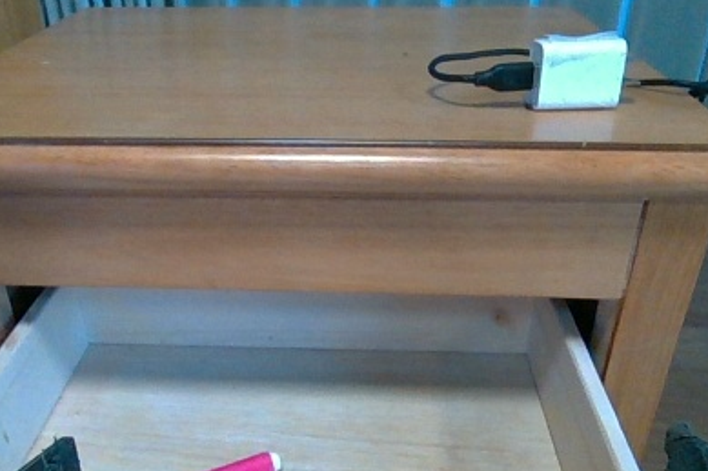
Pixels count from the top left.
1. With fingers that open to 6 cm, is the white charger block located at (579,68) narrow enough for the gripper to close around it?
yes
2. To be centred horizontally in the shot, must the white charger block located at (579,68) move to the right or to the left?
left
